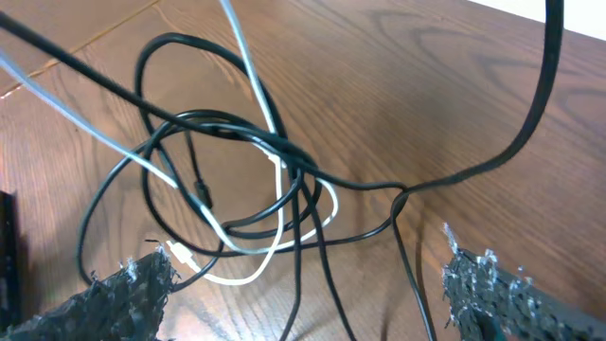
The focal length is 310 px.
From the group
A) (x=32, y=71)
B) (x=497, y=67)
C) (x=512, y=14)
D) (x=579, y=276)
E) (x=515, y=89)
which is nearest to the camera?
(x=579, y=276)

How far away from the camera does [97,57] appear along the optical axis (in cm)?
67.5

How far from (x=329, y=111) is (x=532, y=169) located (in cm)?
23.3

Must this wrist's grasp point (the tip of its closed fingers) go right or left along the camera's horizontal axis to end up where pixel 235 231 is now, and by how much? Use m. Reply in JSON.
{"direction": "left", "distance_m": 0.073}

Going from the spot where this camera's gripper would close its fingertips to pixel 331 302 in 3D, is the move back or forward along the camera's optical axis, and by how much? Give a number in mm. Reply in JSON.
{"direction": "forward", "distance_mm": 188}

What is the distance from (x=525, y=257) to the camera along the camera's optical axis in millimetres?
263

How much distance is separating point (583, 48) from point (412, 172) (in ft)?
0.86

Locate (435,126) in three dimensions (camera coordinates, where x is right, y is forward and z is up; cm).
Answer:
(15.7, 35.7, 4.9)

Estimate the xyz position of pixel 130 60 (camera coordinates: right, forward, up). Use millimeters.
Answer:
(-350, 628, 224)

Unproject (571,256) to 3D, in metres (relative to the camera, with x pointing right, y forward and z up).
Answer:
(0.227, 0.254, -0.073)

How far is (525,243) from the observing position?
0.27 metres

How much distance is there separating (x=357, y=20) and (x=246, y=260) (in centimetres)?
41.6

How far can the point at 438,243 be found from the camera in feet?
0.94

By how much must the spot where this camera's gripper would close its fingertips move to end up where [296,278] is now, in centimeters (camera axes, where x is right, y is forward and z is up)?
(-0.3, 20.2, -7.1)

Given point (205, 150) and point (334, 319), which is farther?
point (205, 150)

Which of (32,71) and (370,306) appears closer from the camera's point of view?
(370,306)

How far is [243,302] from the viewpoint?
304 millimetres

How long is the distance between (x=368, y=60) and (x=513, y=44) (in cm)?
18.4

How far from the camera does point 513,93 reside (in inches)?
13.94

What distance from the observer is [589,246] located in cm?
25.5

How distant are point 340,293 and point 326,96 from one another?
10.24 inches

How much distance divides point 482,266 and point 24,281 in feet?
1.70

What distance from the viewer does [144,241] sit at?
0.38 meters

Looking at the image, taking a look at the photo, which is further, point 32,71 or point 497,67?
point 32,71

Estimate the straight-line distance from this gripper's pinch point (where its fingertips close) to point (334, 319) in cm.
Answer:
20.9

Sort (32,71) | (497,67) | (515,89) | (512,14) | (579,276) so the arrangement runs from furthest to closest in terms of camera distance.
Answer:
(32,71)
(512,14)
(497,67)
(515,89)
(579,276)

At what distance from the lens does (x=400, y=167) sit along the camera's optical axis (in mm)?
340
